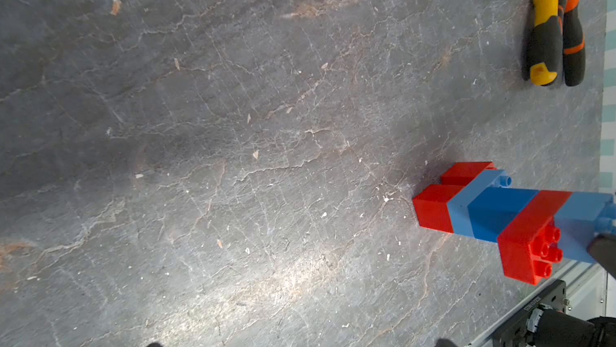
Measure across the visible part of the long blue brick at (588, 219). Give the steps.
Physical span ≈ 4.4 cm
Edges: (588, 192), (588, 261)
Span in the image = 261 − 192 = 69 px
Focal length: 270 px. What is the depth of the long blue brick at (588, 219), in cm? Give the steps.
Depth = focal length × physical span ÷ span in the image = 270 × 4.4 ÷ 69 = 17.2 cm
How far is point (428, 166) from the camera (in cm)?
29.2
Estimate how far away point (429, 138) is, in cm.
28.8
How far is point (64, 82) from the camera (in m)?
0.15
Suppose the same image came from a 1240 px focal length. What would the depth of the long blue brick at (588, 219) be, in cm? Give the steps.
Depth = focal length × physical span ÷ span in the image = 1240 × 4.4 ÷ 69 = 79.1 cm
